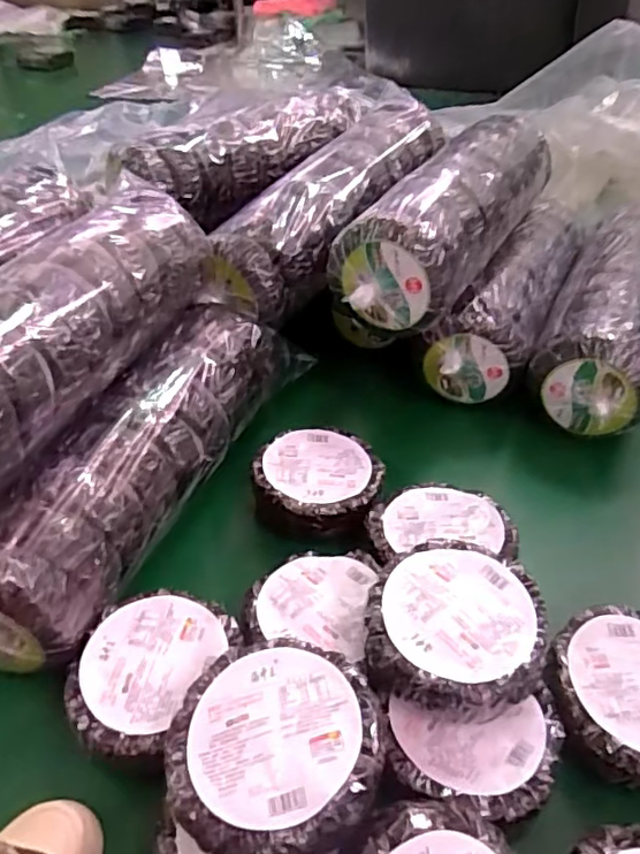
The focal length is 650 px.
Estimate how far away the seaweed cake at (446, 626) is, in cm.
67.6
